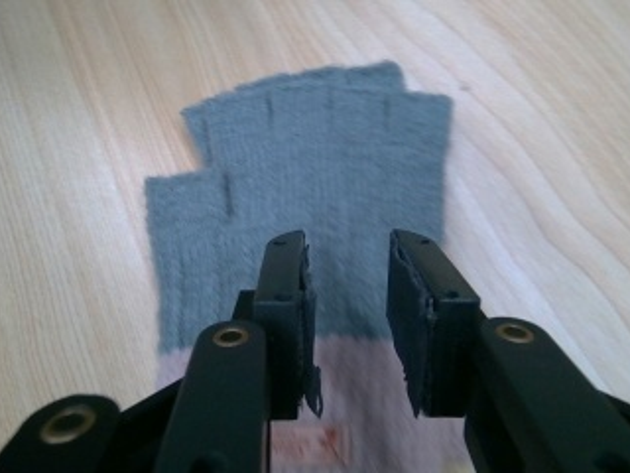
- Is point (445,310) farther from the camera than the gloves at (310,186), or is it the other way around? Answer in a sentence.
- Between point (445,310) and the gloves at (310,186), the one lying at greater depth is the gloves at (310,186).
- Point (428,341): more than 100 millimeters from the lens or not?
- no
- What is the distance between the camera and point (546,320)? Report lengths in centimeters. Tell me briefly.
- Along the camera's viewing axis, point (546,320) is 15.6 centimeters out.
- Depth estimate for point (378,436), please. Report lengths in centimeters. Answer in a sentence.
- The estimated depth of point (378,436) from the camera is 14.9 centimeters.
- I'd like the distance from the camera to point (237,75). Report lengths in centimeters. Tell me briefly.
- Along the camera's viewing axis, point (237,75) is 18.9 centimeters out.
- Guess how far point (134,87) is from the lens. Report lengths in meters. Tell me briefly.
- Point (134,87) has a depth from the camera of 0.191 meters.
